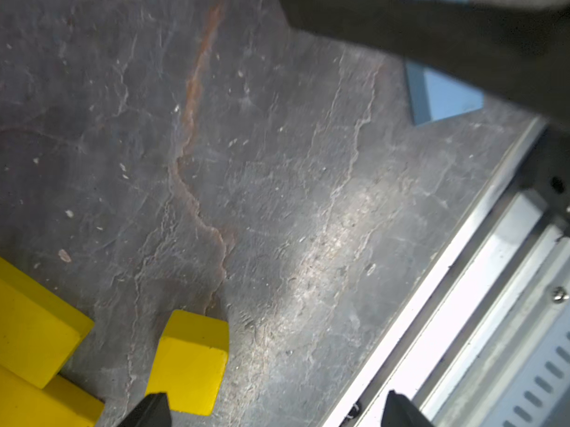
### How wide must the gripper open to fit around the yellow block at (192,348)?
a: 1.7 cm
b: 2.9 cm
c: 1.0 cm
b

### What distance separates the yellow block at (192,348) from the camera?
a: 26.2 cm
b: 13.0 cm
b

